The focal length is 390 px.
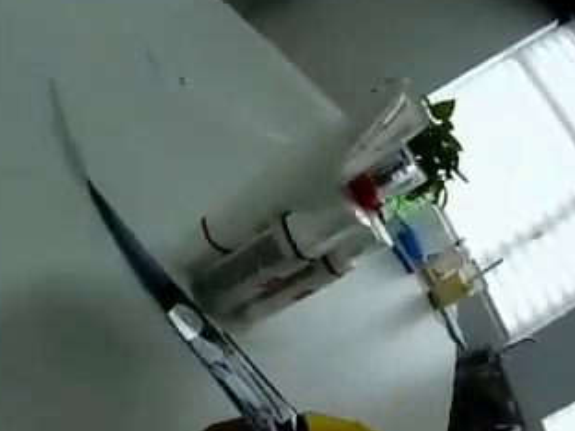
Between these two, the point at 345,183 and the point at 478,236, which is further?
the point at 478,236

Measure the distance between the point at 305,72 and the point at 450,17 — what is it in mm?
1129

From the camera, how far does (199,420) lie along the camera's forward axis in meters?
0.182

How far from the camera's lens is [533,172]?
6.997 feet

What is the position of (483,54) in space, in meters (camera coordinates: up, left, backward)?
(1.097, -1.313, -2.222)

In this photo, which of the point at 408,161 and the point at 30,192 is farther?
the point at 408,161

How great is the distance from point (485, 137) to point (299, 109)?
6.138ft

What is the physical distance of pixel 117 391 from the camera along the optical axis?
0.498 ft

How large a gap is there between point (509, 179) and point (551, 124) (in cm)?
50.2

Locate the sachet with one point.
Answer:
(211, 343)

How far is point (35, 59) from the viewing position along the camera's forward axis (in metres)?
0.217

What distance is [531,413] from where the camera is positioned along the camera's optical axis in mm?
1984

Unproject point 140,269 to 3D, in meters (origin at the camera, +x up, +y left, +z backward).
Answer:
(-0.031, 0.084, -0.211)

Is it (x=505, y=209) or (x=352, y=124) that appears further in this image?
(x=505, y=209)

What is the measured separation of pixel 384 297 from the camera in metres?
0.630

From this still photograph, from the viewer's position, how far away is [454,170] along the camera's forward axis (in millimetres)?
1117

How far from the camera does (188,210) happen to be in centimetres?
28.7

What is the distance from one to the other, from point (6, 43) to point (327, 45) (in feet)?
8.805
